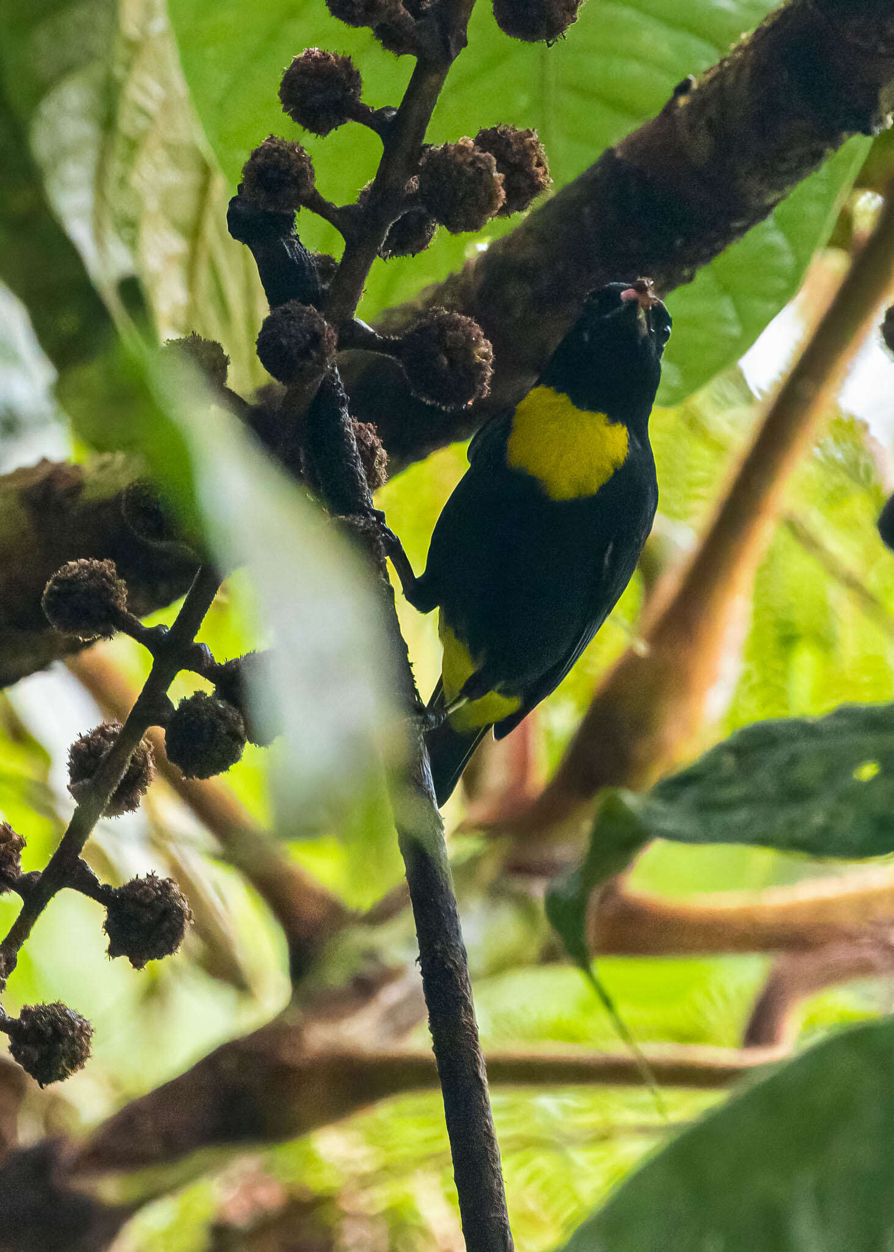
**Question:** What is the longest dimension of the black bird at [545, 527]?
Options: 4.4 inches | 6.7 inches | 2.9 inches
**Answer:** 6.7 inches

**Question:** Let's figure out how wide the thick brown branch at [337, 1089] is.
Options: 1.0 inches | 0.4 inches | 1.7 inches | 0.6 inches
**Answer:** 1.0 inches

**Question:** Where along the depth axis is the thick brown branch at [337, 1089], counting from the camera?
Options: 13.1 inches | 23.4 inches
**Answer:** 23.4 inches

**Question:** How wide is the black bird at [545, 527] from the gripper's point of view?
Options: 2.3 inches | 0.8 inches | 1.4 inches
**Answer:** 2.3 inches

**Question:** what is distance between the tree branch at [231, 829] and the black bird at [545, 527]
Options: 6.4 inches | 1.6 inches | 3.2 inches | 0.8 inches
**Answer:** 6.4 inches

